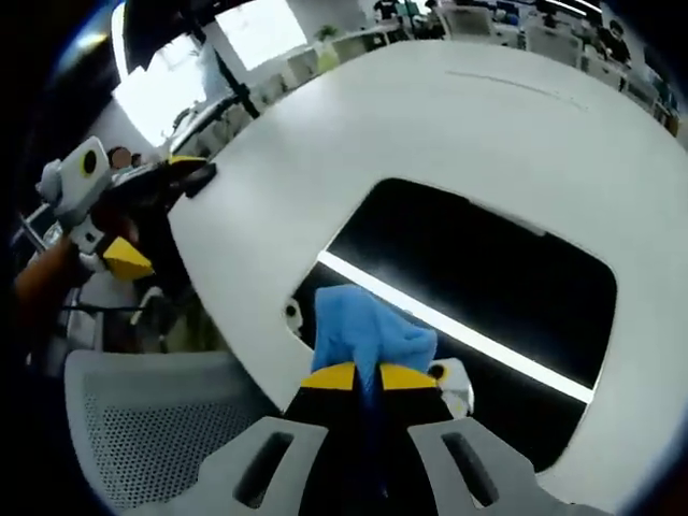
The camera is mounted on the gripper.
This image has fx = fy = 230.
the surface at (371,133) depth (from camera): 26.1 cm
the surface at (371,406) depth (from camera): 8.2 cm
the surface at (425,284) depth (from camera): 14.5 cm
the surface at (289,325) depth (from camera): 16.4 cm
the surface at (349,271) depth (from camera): 16.9 cm
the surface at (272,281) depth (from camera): 19.6 cm
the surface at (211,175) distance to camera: 39.4 cm
